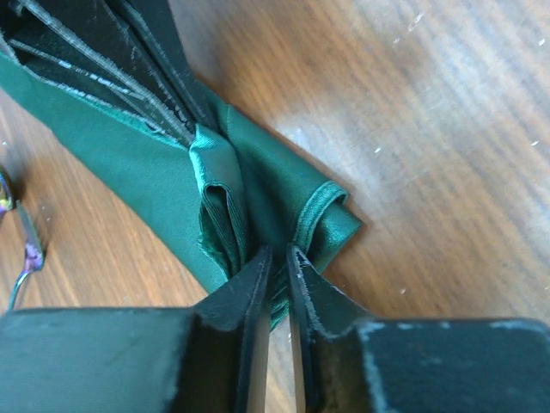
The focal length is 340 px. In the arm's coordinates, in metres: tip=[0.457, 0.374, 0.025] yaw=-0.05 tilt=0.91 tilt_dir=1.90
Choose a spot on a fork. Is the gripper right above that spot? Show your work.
Fork: at (33, 264)
Going straight down, the gripper lands at: (278, 252)
Offset right in the image ~ -0.215 m
Offset up in the image ~ -0.028 m
Image right, in the arm's axes = (cos(yaw), sin(yaw)) = (cos(-0.05), sin(-0.05)) = (0.999, -0.050)
Image up, in the arm's axes = (-sin(yaw), cos(yaw)) = (0.050, 0.999)
Move = offset right * image right + offset up * image up = -0.215 * (0.999, -0.050) + (-0.028) * (0.050, 0.999) = (-0.216, -0.017) m
Target = tip + move = (0.457, 0.374) + (-0.216, -0.017) = (0.241, 0.357) m
Distance to move = sqrt((-0.216)**2 + (-0.017)**2) = 0.217 m
Lined up (within 0.02 m)? 0.217 >= 0.02, so no
